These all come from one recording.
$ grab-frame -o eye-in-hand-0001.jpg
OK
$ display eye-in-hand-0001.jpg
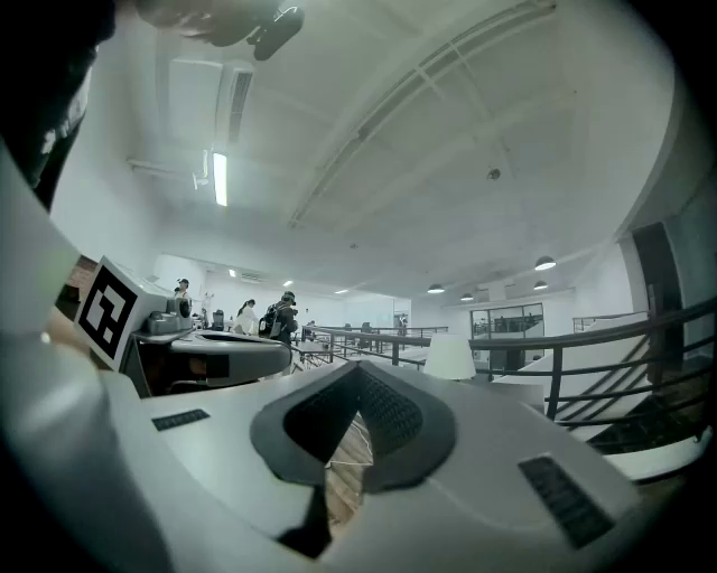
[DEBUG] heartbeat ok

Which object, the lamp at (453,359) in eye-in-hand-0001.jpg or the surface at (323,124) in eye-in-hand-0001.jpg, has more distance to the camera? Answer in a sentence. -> For the lamp at (453,359) in eye-in-hand-0001.jpg versus the surface at (323,124) in eye-in-hand-0001.jpg, the deeper object is the surface at (323,124) in eye-in-hand-0001.jpg.
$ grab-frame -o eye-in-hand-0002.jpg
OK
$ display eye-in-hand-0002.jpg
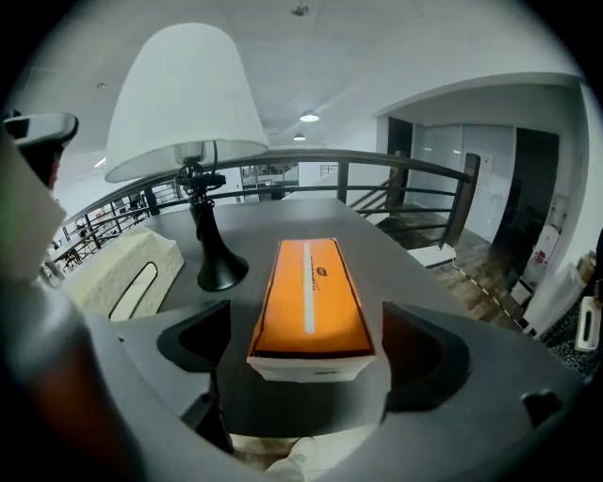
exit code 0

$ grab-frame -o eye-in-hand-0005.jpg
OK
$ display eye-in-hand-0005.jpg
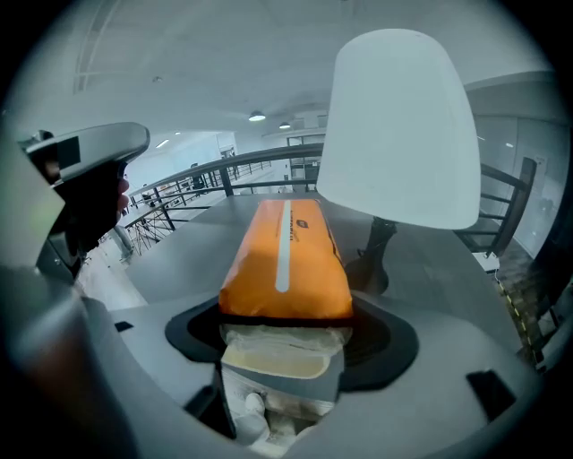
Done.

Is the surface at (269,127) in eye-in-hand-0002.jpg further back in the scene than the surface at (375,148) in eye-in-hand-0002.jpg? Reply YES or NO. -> YES
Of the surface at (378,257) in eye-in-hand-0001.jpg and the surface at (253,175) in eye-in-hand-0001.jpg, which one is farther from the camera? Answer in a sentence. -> Between the surface at (253,175) in eye-in-hand-0001.jpg and the surface at (378,257) in eye-in-hand-0001.jpg, the one lying at greater depth is the surface at (378,257) in eye-in-hand-0001.jpg.
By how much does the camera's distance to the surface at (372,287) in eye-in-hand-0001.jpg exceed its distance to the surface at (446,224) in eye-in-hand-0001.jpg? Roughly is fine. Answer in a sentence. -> Along the viewing axis, the surface at (372,287) in eye-in-hand-0001.jpg lies beyond the surface at (446,224) in eye-in-hand-0001.jpg by 1.3 m.
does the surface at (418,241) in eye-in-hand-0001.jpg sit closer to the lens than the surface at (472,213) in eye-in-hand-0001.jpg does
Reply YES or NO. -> NO
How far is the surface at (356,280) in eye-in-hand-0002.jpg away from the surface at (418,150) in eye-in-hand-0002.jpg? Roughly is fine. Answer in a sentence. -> As the crow flies, the surface at (356,280) in eye-in-hand-0002.jpg to the surface at (418,150) in eye-in-hand-0002.jpg is 5.1 m.
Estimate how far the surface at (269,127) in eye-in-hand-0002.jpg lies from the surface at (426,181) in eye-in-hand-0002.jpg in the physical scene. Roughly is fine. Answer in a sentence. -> The straight-line distance between the surface at (426,181) in eye-in-hand-0002.jpg and the surface at (269,127) in eye-in-hand-0002.jpg is 6.2 m.
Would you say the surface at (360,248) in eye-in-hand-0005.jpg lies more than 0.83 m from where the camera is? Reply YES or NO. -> NO
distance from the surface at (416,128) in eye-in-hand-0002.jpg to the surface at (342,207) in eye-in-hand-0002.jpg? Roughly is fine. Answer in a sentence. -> From the surface at (416,128) in eye-in-hand-0002.jpg to the surface at (342,207) in eye-in-hand-0002.jpg it is 4.8 m.
